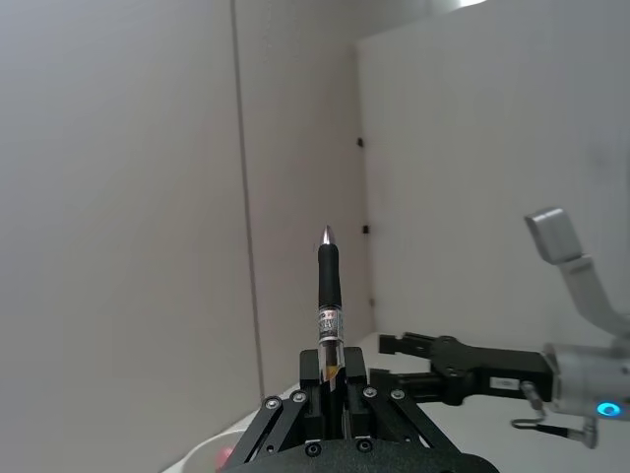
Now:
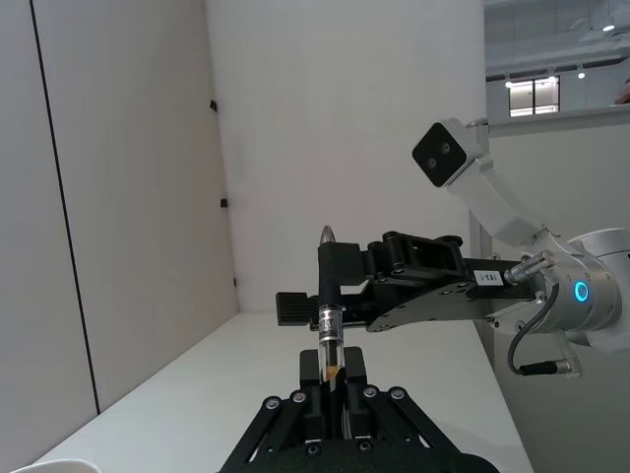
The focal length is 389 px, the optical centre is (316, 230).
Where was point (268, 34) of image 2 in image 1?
[412, 76]
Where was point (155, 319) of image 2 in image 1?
[305, 330]
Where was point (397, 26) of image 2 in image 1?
[546, 57]
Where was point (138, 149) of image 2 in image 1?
[300, 185]
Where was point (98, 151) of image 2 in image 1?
[272, 189]
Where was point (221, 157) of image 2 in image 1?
[364, 187]
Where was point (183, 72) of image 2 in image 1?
[336, 116]
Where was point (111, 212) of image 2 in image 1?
[278, 238]
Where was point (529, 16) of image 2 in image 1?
out of view
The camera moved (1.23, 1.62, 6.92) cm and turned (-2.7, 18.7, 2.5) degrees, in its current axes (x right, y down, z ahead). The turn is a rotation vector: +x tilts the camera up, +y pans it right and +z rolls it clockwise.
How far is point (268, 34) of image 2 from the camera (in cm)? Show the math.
Match in image 1: (412, 76)
Lens distortion: small
Without the rotation = (412, 76) rotated by (2.7, -18.7, -2.5) degrees = (277, 57)
Parallax in y = 57 − 34 = 23 px
Pixels from centre = 57 − 230 = -173 px
Depth = (focal length × move down − pixels from centre × move ahead) ÷ parallax = (389 × 1.62 − (-173) × 6.92) ÷ 23 = (630.18 − (-1197.16)) ÷ 23 = 1827.34 ÷ 23 = 79.4 cm
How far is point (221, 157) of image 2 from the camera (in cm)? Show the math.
Match in image 1: (364, 187)
Lens distortion: small
Without the rotation = (364, 187) rotated by (2.7, -18.7, -2.5) degrees = (233, 168)
Parallax in x = 233 − 221 = 12 px
Pixels from centre = 233 − 316 = -83 px
Depth = (focal length × move right − pixels from centre × move ahead) ÷ parallax = (389 × 1.23 − (-83) × 6.92) ÷ 12 = (478.47 − (-574.36)) ÷ 12 = 1052.83 ÷ 12 = 87.7 cm
